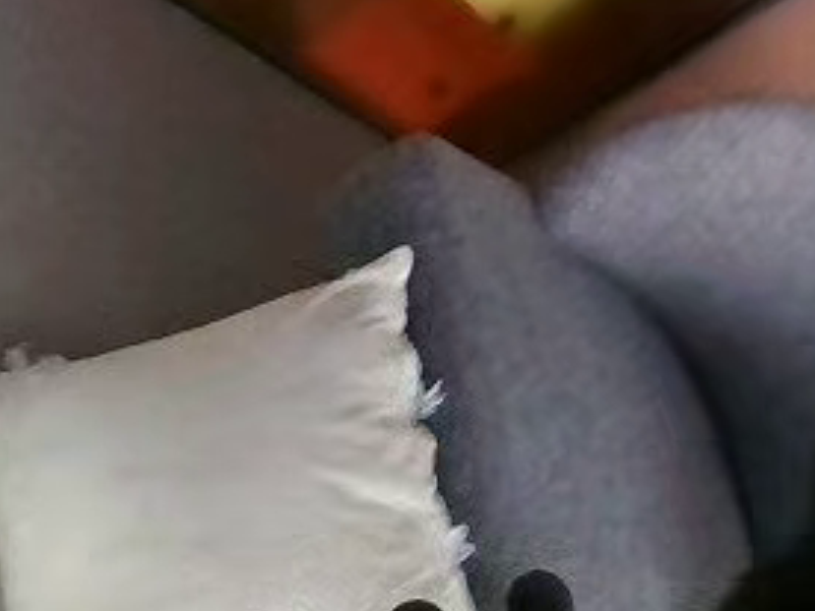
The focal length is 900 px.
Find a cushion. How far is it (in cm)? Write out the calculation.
Pixel: (222, 479)
Edge pixels: (3, 600), (443, 512)
Size in the image = sqrt((443 - 3)^2 + (600 - 512)^2) = 449 px
True size: about 33.6 cm
Distance = focal length * true size / size in the image = 900 * 33.6 / 449 = 67.3 cm
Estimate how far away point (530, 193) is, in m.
0.950
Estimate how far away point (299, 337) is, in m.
0.686
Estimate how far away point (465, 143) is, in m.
1.654
